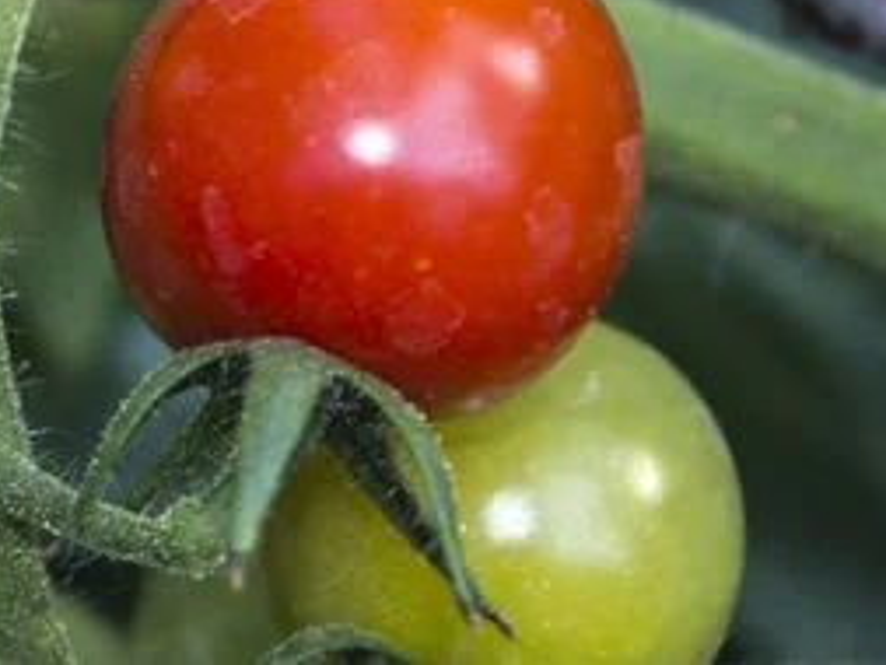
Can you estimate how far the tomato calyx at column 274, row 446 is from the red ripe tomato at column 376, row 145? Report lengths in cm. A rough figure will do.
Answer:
2 cm
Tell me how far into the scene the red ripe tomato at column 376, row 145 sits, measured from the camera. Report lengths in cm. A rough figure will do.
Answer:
20 cm
